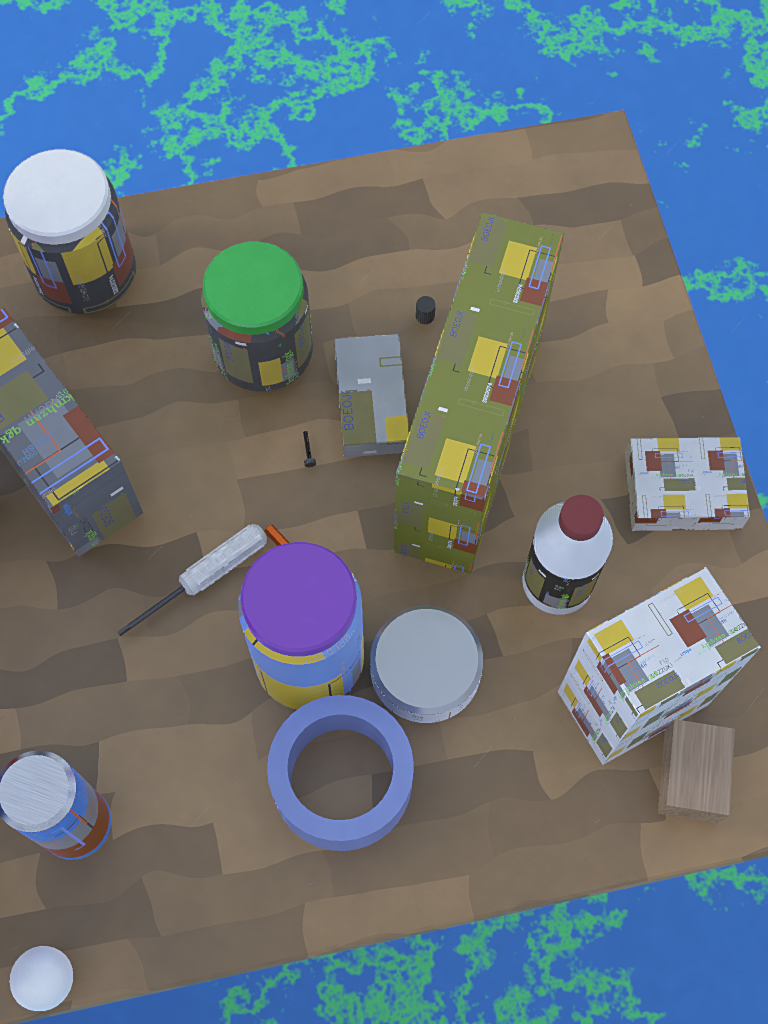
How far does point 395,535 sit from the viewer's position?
1.042 metres

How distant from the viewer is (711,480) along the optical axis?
1071 mm

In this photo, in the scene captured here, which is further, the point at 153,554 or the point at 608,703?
the point at 153,554

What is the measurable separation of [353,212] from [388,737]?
48.8 cm

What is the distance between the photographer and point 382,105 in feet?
7.030

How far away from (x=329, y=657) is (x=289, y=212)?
47.0 centimetres

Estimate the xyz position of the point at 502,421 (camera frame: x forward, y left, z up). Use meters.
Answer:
(0.948, -0.083, 0.064)

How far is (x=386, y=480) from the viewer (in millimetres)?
1102

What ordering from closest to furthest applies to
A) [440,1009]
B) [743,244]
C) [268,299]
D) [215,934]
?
1. [215,934]
2. [268,299]
3. [440,1009]
4. [743,244]

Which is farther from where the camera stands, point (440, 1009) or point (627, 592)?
point (440, 1009)

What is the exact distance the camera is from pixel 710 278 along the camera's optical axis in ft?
6.637

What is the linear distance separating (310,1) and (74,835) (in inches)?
66.43

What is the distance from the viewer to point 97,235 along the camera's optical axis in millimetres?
1072

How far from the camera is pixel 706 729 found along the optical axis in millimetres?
989

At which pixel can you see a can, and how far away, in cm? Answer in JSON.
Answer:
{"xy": [53, 805], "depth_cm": 86.8}

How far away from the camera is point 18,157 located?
2.103m

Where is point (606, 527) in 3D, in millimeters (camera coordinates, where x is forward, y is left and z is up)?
(970, -160, -11)

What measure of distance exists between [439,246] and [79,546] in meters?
0.409
